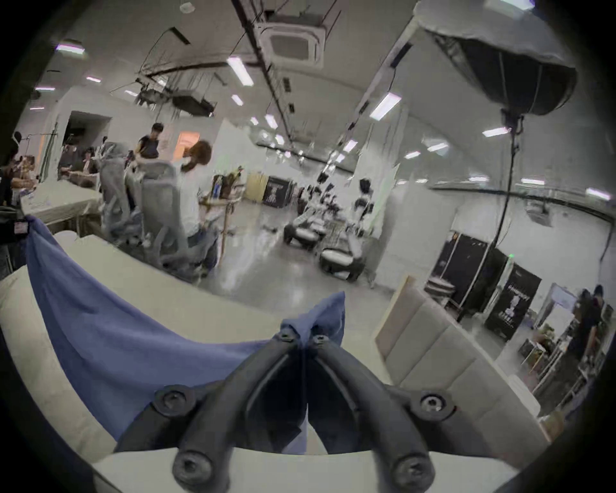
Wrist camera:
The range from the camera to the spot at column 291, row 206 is 22.2 feet.
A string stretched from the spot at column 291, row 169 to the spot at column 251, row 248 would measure 16.0 feet.
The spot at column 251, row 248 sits 9.2 feet from the camera.
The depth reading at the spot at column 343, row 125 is 19.2 feet.
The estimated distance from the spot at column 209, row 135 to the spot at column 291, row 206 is 13.3 feet.
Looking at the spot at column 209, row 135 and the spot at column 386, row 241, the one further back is the spot at column 209, row 135.
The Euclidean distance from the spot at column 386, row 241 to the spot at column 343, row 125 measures 17.9 feet.
